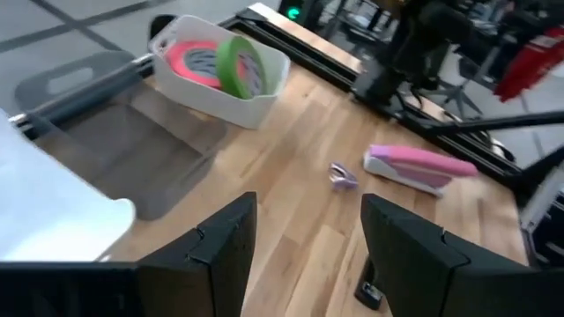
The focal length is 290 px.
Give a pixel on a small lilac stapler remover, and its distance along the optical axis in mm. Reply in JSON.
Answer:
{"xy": [342, 176], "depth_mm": 471}

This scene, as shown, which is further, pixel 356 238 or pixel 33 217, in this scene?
pixel 356 238

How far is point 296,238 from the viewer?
38.4 cm

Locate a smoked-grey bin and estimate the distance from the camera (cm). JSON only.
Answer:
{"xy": [115, 151], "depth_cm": 37.2}

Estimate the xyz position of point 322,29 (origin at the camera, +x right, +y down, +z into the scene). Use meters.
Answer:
(0.339, -1.171, 2.527)

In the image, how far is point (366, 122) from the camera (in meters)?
0.612

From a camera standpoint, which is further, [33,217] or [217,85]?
[217,85]

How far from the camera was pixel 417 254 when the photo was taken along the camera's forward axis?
69 mm

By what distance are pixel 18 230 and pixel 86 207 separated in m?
0.061

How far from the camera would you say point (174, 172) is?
1.260ft

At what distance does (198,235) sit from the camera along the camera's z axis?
71mm

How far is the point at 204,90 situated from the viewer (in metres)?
0.430

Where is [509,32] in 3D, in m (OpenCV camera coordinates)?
(1.691, -0.967, 2.112)

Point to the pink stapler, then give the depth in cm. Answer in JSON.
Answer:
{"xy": [421, 165], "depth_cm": 48.5}

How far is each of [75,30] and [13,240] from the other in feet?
6.584

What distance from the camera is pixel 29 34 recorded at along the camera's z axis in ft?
5.262

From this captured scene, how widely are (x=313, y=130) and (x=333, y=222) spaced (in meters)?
0.188

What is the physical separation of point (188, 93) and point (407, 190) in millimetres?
414

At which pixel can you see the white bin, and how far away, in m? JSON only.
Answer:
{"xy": [236, 107], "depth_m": 0.444}

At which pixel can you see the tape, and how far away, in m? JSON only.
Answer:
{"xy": [224, 65], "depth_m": 0.416}

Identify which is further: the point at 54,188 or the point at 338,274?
the point at 338,274

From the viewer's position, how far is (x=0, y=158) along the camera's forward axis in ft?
0.995
